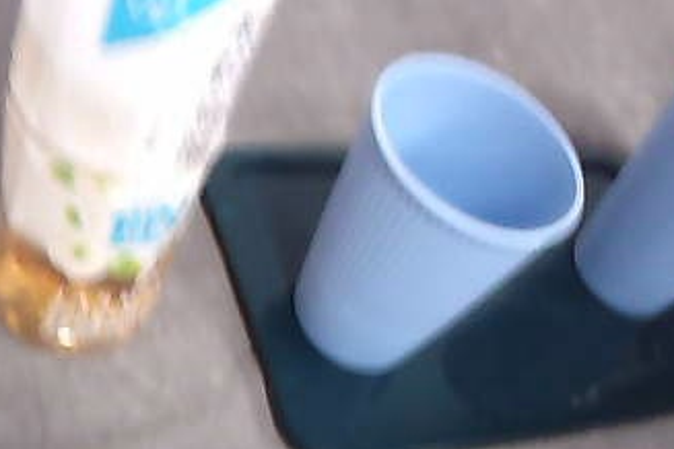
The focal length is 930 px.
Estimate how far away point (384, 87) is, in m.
0.318
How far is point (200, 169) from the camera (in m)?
0.288
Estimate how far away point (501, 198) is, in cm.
36.4
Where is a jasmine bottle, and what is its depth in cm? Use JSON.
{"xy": [130, 95], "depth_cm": 24.6}
